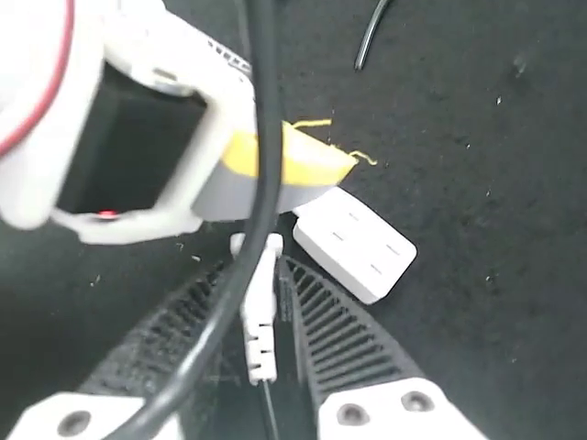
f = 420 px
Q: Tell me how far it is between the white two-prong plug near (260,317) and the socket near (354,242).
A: Approx. 2.7 inches.
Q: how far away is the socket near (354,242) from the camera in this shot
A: Approx. 6.9 inches.
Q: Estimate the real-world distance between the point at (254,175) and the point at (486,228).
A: Approx. 5.6 inches.
